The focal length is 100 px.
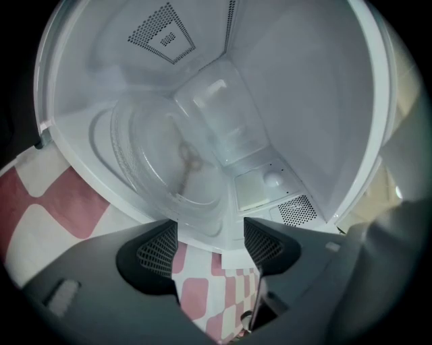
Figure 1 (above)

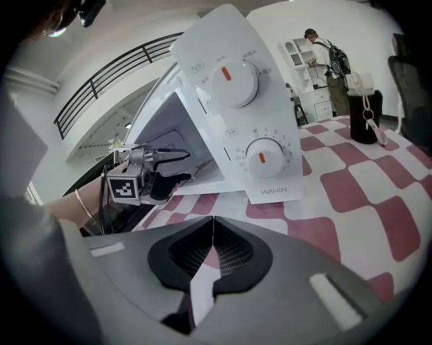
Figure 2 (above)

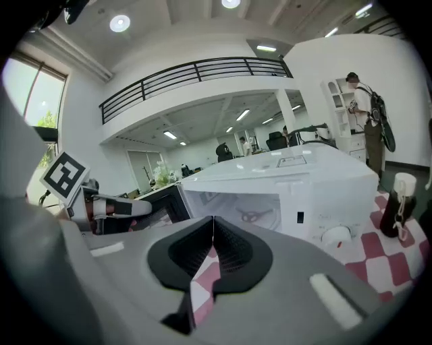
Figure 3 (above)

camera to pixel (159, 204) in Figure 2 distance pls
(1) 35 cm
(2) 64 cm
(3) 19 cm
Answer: (3)
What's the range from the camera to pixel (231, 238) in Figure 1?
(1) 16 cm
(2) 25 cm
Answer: (1)
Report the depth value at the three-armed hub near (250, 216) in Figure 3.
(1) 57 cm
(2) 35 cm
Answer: (2)
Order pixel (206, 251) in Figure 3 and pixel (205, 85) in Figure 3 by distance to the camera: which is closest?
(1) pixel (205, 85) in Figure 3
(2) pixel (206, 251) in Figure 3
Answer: (2)
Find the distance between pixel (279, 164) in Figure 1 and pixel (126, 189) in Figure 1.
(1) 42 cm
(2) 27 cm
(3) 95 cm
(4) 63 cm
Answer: (2)
